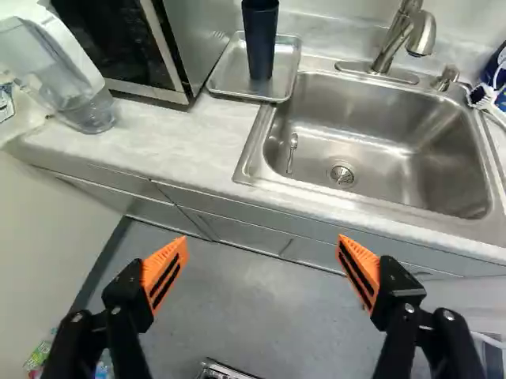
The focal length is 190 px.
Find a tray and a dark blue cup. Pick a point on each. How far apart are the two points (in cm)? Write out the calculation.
Tray: at (229, 79), depth ≈ 55.7 cm
Dark blue cup: at (258, 12), depth ≈ 40.9 cm
Offset across the image ≈ 10.5 cm
Depth offset = 55.7 − 40.9 = 14.8 cm
Distance = √(offset across the image² + depth offset²) = √(10.5² + 14.8²) = 18.1 cm
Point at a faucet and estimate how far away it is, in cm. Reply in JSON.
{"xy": [413, 24], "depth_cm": 34.9}
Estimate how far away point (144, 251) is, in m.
1.136
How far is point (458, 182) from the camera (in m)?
0.509
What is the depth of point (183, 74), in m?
0.420
